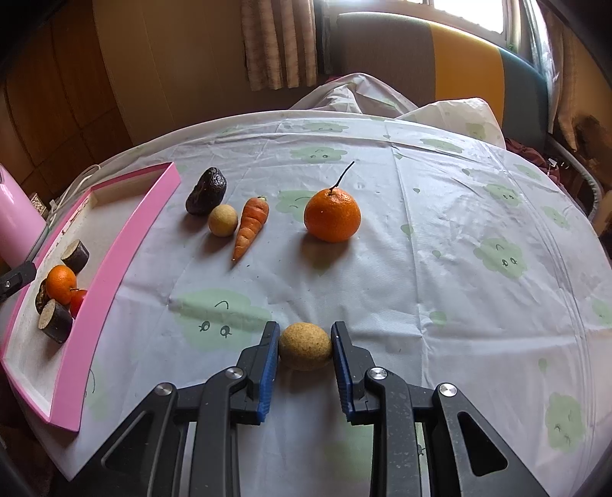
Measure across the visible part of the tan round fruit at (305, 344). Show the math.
Physical span ≈ 2.4 cm
Edge pixels: (305, 322), (305, 371)
Apparent span = 371 − 322 = 49 px
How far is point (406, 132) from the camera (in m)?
0.298
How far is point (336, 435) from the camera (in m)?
0.092
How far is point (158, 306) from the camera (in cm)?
14.6
